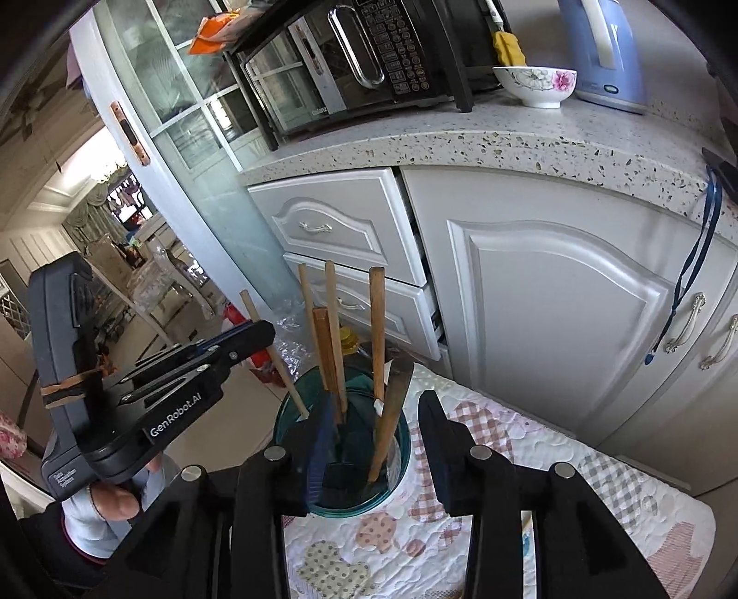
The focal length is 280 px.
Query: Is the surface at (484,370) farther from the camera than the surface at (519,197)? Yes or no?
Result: yes
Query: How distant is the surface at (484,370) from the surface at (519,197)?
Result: ~42.8 centimetres
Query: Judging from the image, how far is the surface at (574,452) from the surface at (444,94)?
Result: ~47.4 centimetres
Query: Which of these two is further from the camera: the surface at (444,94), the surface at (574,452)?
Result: the surface at (444,94)
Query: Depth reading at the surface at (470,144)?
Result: ~22.9 centimetres
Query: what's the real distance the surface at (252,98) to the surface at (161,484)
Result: ~76.2 centimetres
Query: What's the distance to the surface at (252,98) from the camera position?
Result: ~47.5 centimetres
